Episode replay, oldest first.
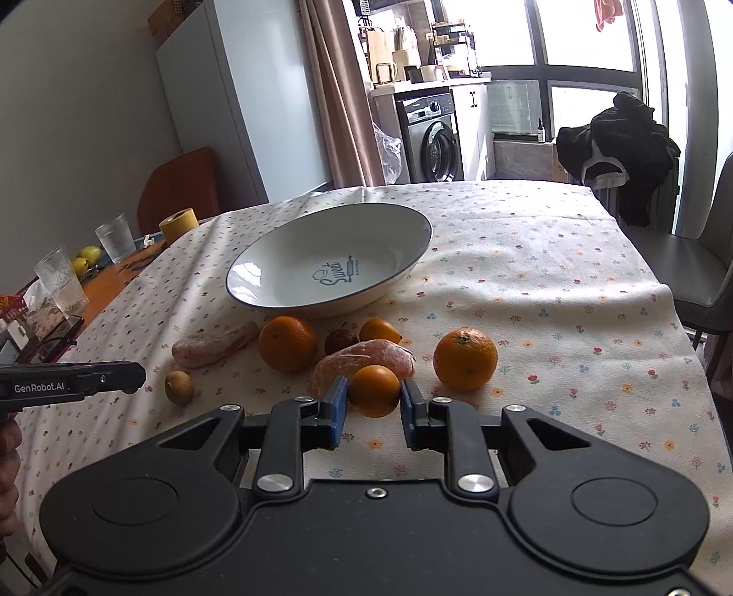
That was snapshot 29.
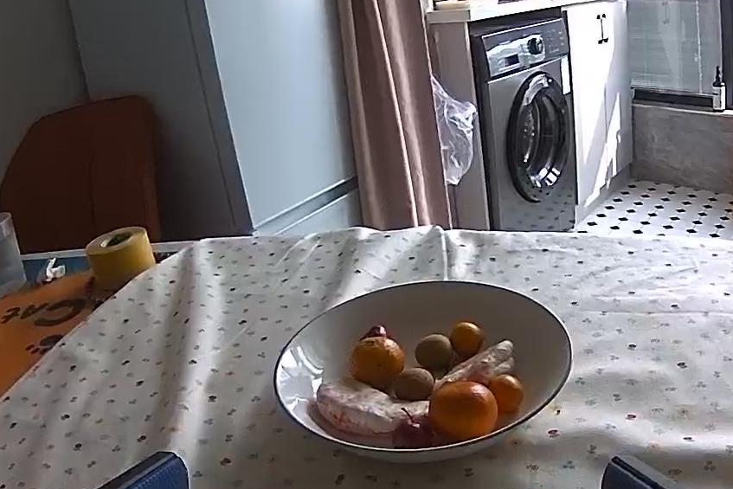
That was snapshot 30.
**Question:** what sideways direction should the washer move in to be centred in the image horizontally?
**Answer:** left

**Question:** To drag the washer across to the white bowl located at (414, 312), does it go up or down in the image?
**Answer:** down

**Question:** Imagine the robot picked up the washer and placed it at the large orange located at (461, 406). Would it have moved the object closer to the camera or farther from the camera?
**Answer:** closer

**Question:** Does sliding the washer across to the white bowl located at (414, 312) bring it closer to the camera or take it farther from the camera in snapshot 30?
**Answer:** closer

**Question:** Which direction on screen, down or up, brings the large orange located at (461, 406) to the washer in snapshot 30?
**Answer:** up

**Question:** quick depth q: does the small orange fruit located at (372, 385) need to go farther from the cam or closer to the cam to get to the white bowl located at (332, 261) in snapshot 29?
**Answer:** farther

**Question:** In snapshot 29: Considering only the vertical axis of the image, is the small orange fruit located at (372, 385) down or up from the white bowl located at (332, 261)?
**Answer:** down

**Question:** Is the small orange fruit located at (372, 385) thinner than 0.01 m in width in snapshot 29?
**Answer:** nope

